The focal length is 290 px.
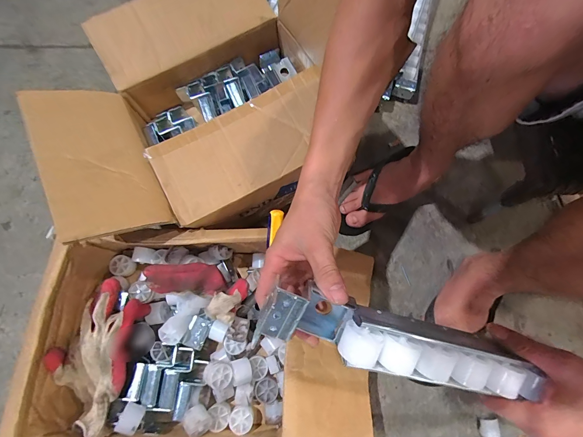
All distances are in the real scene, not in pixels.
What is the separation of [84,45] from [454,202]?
3.155 feet

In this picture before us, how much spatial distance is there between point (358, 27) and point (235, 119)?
236mm

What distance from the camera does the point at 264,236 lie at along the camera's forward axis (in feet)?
1.417

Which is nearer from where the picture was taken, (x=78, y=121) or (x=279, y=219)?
(x=279, y=219)

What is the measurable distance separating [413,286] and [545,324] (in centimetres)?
23.4

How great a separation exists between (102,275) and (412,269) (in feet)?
1.773

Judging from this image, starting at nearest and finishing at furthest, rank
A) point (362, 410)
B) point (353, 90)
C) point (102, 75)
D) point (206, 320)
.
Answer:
point (353, 90) → point (362, 410) → point (206, 320) → point (102, 75)

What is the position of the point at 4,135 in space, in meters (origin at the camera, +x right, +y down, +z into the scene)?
(-0.639, -0.185, 0.656)

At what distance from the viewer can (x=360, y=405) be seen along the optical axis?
0.408m

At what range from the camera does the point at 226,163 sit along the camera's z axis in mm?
445

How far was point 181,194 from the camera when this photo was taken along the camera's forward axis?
42.7 cm

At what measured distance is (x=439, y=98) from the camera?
0.986ft

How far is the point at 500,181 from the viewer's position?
61.8 cm

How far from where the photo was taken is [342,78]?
0.971ft

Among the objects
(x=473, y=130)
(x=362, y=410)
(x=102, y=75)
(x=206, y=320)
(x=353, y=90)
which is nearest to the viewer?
(x=353, y=90)

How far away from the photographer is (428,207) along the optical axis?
58.4 cm

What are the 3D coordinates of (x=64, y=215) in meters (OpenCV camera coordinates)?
(-0.270, -0.004, 0.350)

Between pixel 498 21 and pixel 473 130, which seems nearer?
pixel 498 21

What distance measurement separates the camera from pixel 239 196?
0.431m

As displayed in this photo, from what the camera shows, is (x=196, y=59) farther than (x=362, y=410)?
Yes

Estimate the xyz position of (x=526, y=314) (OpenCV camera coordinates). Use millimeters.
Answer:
(421, 172, 527)

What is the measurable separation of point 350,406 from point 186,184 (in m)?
0.387

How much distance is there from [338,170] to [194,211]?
0.742ft
